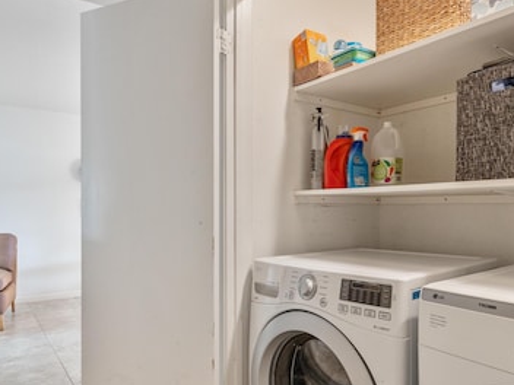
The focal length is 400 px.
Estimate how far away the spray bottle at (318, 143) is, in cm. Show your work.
Opposite edges: (321, 107), (317, 189)
Physical size ≈ 36.6 cm
Size in the image = sqrt((321 - 317)^2 + (189 - 107)^2) = 82 px
Distance from the camera = focal length * physical size / size in the image = 400 * 36.6 / 82 = 178.5 cm
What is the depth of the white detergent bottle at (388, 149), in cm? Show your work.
Opposite edges: (386, 120), (386, 184)
Physical size ≈ 27.4 cm
Size in the image = 184 - 120 = 64 px
Distance from the camera = focal length * physical size / size in the image = 400 * 27.4 / 64 = 171.2 cm
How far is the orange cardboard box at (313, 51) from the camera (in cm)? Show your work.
Opposite edges: (306, 28), (305, 66)
Physical size ≈ 16.6 cm
Size in the image = sqrt((306 - 305)^2 + (66 - 28)^2) = 38 px
Distance from the camera = focal length * physical size / size in the image = 400 * 16.6 / 38 = 174.7 cm
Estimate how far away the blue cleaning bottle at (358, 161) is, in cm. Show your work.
Opposite edges: (358, 126), (358, 187)
Physical size ≈ 25.5 cm
Size in the image = 187 - 126 = 61 px
Distance from the camera = focal length * physical size / size in the image = 400 * 25.5 / 61 = 167.2 cm
